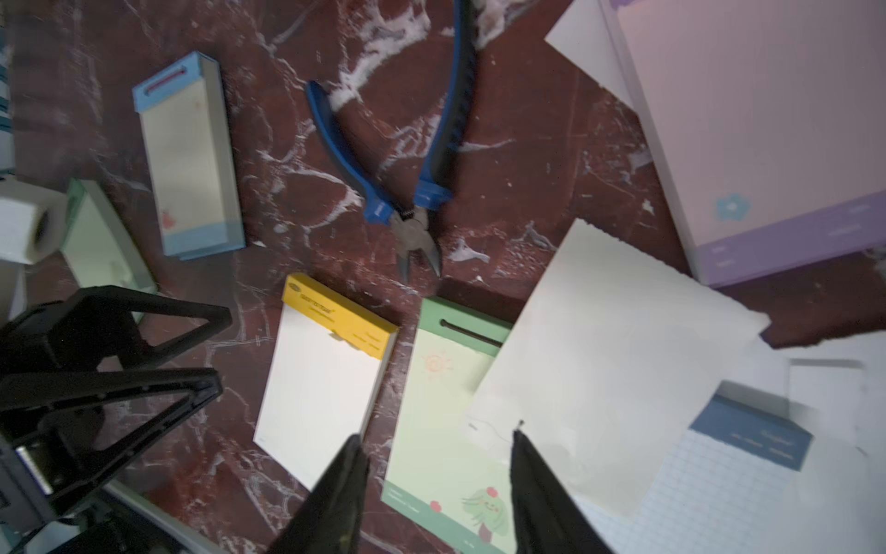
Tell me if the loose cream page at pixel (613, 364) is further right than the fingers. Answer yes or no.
Yes
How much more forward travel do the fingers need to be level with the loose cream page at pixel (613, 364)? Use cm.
6.0 cm
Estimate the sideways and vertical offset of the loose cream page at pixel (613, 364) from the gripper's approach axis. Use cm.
Right: 8.9 cm; down: 2.1 cm
